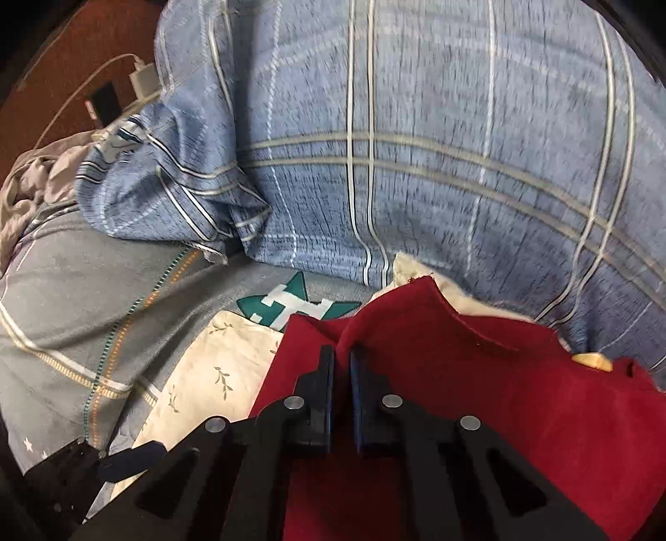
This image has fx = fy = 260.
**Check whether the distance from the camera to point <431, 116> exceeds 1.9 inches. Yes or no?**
Yes

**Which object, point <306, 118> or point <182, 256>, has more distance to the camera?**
point <182, 256>

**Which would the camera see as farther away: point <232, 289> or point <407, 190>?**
point <232, 289>

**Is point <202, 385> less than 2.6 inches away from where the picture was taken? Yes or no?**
No

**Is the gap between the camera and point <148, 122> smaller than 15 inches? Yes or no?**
Yes

